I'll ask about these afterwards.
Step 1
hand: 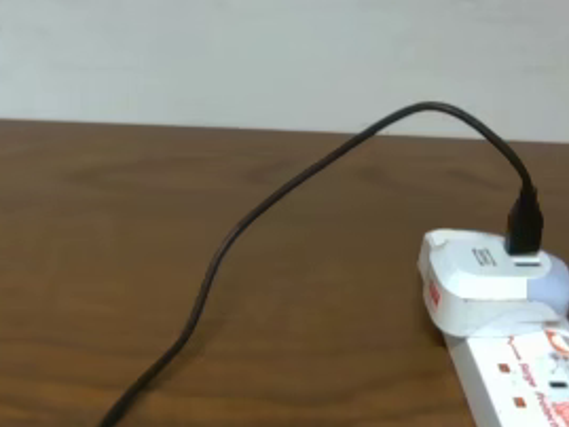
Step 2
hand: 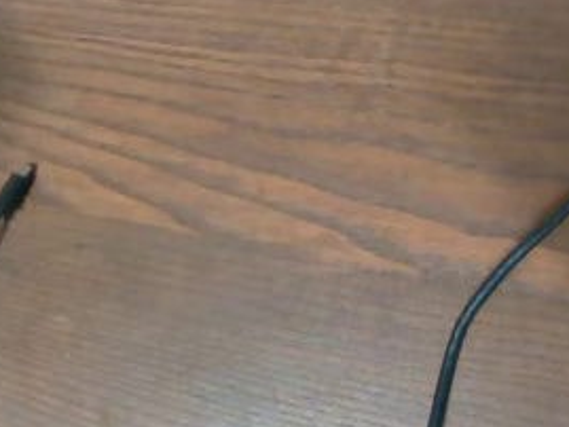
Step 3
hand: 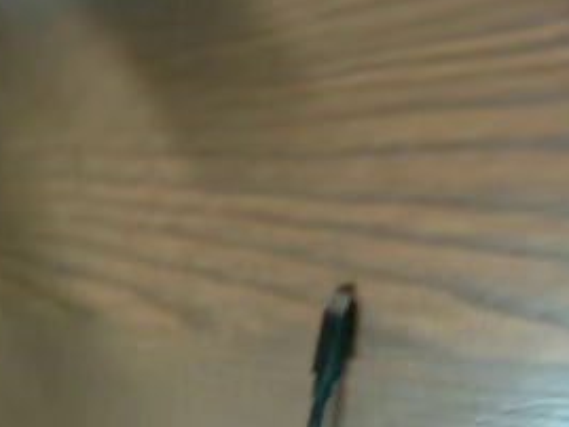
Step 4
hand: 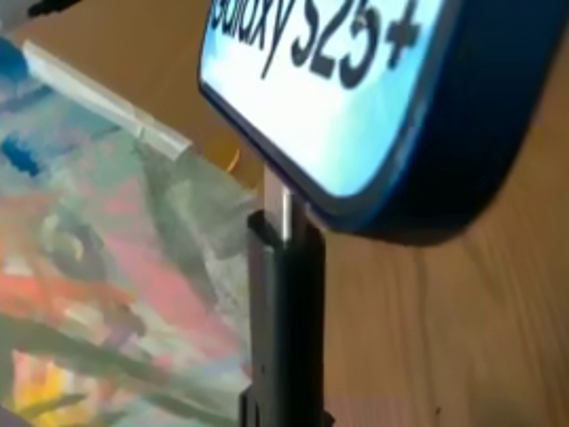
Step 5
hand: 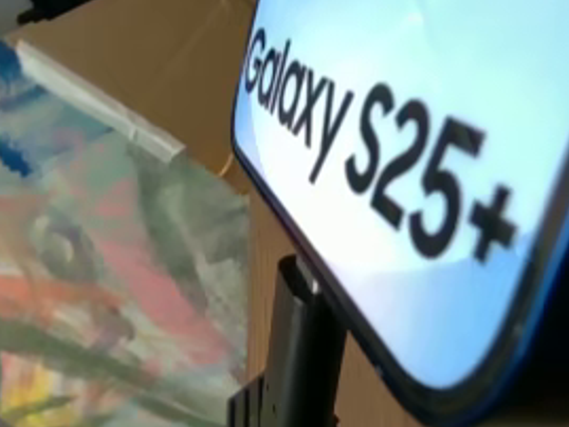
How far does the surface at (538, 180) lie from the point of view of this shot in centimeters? Its depth is about 4.2 cm.
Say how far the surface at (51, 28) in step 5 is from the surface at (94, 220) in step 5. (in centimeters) I'd say 28.7 cm.
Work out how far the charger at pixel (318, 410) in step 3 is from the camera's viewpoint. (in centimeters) Around 23.7 cm.
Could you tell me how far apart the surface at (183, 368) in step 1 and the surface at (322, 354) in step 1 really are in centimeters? Best guess: 7.3 cm.
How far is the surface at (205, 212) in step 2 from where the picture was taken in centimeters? Approximately 31.1 cm.
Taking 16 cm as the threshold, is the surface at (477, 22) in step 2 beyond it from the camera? Yes.
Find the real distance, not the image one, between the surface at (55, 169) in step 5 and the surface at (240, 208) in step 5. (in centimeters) It comes to 25.3 cm.
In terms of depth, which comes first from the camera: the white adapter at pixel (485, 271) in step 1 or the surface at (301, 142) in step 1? The white adapter at pixel (485, 271) in step 1, by the look of it.
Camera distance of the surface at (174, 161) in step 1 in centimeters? The surface at (174, 161) in step 1 sits about 55.0 cm away.
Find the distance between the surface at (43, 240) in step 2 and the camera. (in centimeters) About 33.5 cm.
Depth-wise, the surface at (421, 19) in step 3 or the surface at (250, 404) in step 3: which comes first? The surface at (421, 19) in step 3 sits closer.
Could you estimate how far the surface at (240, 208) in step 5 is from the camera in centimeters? Maybe 95.8 cm.
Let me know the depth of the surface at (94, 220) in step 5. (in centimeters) Estimated at 96.9 cm.
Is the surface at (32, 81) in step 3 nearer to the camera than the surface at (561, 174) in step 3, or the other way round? the surface at (561, 174) in step 3
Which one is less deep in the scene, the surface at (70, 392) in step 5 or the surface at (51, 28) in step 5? The surface at (51, 28) in step 5 is nearer the lens.
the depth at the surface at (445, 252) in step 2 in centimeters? The camera is 27.5 cm from the surface at (445, 252) in step 2.
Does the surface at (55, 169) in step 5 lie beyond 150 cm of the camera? No.
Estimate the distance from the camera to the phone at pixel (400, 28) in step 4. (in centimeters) Approximately 4.8 cm.
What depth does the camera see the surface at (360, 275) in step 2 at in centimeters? Estimated at 28.3 cm.
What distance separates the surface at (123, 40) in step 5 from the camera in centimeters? 80.0 cm.
